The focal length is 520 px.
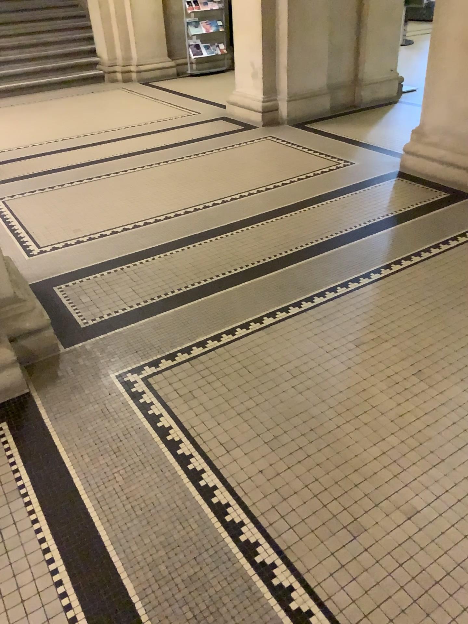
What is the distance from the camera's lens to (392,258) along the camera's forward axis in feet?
9.75

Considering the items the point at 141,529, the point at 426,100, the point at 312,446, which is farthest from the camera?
the point at 426,100

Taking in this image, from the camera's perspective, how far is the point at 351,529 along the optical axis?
1540 mm

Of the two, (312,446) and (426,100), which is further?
(426,100)

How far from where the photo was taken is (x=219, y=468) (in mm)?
1760

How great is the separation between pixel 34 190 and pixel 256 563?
3674 millimetres

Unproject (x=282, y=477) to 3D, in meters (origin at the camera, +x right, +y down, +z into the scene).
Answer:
(0.16, 0.57, 1.71)

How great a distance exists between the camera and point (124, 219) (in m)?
3.66

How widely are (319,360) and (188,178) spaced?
259 cm

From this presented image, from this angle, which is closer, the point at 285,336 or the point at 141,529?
the point at 141,529

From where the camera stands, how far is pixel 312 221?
347 cm

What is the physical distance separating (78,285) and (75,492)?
56.6 inches

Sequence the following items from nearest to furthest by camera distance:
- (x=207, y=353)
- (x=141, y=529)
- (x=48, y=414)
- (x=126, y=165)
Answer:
(x=141, y=529), (x=48, y=414), (x=207, y=353), (x=126, y=165)

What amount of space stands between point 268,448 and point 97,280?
1.56 metres

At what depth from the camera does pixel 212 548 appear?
1.51 metres

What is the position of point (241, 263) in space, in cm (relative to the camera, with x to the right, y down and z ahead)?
(5, -24, 302)

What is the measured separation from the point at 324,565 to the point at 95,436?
921 millimetres

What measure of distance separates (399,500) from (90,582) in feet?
3.11

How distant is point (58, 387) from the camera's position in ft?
7.07

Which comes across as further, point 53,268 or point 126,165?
point 126,165

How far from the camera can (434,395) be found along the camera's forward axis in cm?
199

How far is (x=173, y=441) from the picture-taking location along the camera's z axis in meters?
1.87

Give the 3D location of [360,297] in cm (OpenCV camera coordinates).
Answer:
(65, -4, 264)
